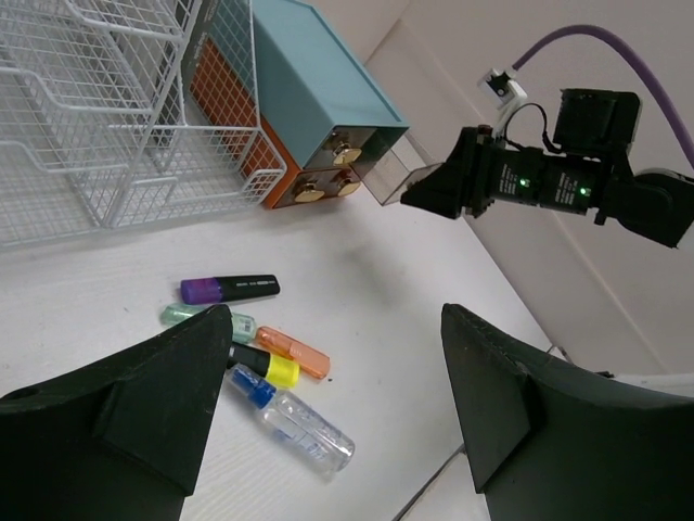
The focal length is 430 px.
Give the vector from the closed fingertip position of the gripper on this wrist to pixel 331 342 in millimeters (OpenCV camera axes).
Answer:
(-15, 69, 329)

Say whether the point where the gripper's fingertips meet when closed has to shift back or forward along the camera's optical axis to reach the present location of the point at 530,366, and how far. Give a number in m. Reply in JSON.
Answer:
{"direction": "back", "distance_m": 0.063}

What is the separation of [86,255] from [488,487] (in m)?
0.38

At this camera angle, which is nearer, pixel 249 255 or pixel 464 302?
pixel 249 255

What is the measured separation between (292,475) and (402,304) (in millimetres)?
289

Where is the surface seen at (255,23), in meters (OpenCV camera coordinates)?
(-0.106, -0.271, 0.470)

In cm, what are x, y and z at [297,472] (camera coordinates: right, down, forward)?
(-4.6, 18.2, 37.3)

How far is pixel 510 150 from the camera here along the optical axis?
1.478 feet

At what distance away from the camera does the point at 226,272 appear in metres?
0.44

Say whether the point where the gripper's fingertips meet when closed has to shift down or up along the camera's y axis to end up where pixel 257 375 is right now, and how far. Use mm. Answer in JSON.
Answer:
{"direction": "down", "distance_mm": 80}

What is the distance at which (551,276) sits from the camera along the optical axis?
2.611ft

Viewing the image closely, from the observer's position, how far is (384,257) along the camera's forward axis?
2.065ft

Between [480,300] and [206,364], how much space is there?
662 mm

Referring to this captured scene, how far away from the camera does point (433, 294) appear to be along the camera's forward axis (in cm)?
65.1

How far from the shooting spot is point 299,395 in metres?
0.42

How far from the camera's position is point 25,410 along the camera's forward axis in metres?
0.06

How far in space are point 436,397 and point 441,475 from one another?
0.306ft

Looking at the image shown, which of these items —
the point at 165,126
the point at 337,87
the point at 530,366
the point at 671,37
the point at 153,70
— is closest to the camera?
the point at 530,366

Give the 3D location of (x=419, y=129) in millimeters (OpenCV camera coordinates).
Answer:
(149, -296, 916)

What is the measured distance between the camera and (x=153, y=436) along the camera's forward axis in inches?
3.64

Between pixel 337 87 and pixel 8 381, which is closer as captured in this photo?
pixel 8 381

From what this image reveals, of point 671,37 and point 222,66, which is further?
point 671,37

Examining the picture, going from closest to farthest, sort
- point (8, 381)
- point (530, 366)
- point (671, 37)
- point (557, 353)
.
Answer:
point (530, 366) → point (8, 381) → point (671, 37) → point (557, 353)

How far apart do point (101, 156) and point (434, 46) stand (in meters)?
0.70

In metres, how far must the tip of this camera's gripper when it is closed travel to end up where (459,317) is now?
0.04

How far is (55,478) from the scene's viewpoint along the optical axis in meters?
0.06

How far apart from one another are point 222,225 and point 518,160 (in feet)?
1.08
